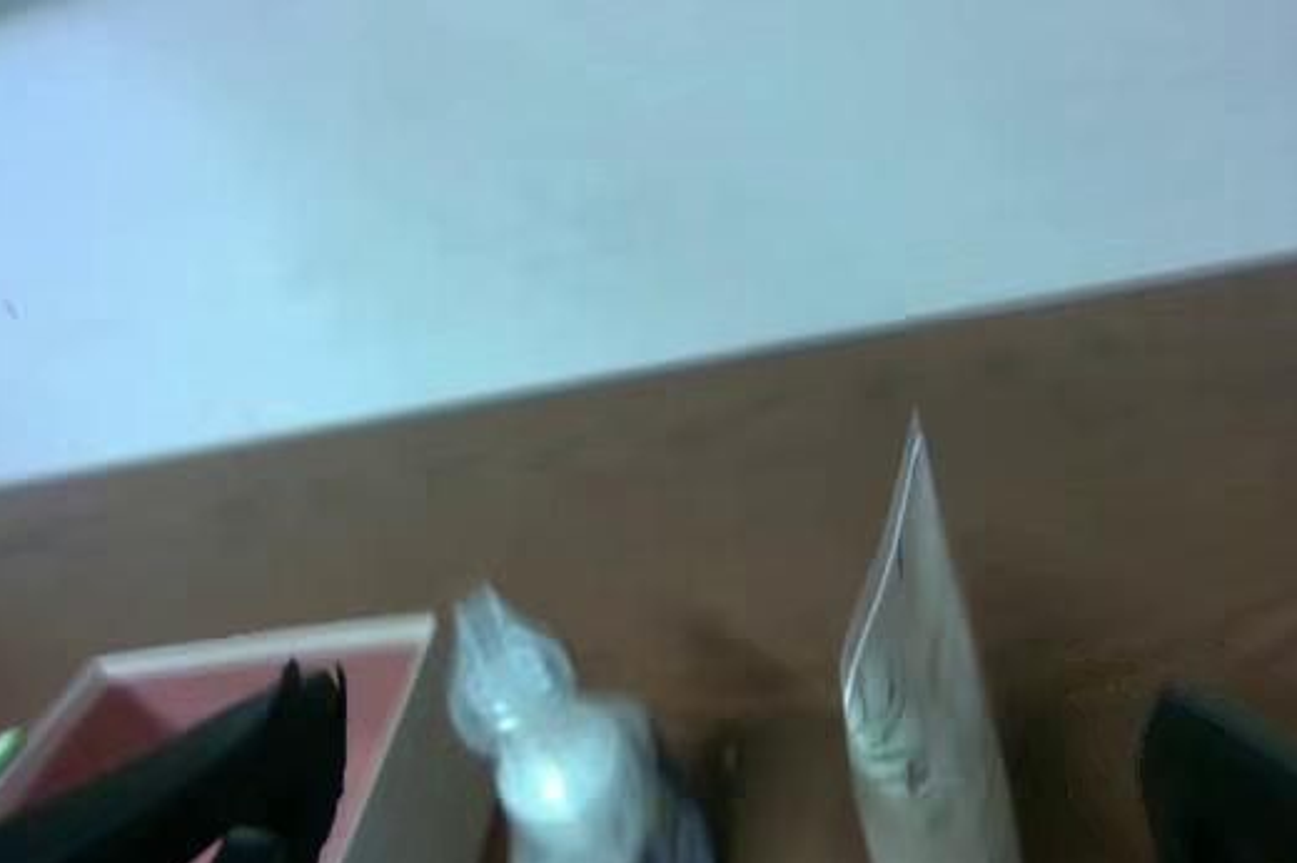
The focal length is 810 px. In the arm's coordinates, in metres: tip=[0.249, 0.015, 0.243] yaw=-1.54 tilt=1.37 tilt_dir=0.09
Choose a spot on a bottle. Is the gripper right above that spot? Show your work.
Bottle: at (609, 839)
Going straight down, the gripper lands: below the picture
Offset right in the picture ≈ -0.085 m
Offset up in the picture ≈ 0.074 m
Picture right, in the arm's axes = (cos(yaw), sin(yaw)) = (cos(-1.54), sin(-1.54)) = (0.031, -1.000)
Picture up, in the arm's axes = (-sin(yaw), cos(yaw)) = (1.000, 0.031)
Move = offset right × picture right + offset up × picture up = -0.085 × (0.031, -1.000) + 0.074 × (1.000, 0.031) = (0.071, 0.087) m
Goal = tip + move = (0.249, 0.015) + (0.071, 0.087) = (0.320, 0.102) m
Length of the move = √(0.071² + 0.087²) = 0.112 m
Lined up (within 0.02 m)? 0.112 ≥ 0.02, so no
